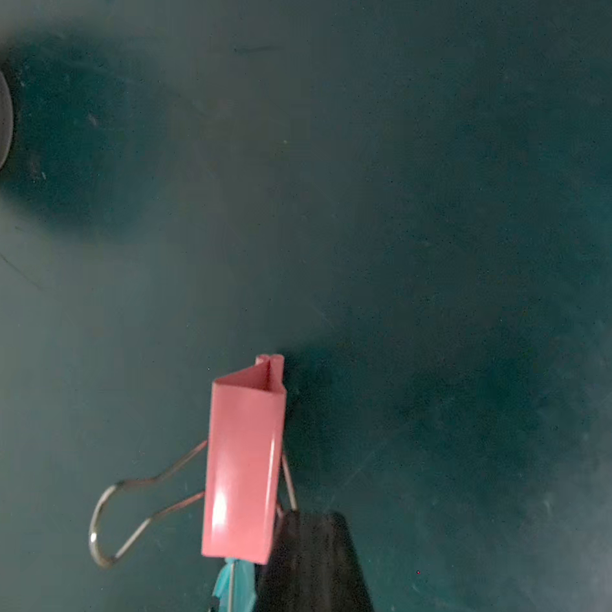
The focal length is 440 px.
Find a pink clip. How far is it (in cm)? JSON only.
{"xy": [248, 393], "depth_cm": 9.8}
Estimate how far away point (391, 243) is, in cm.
12.1
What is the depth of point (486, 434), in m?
0.11
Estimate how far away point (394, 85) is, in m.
0.12
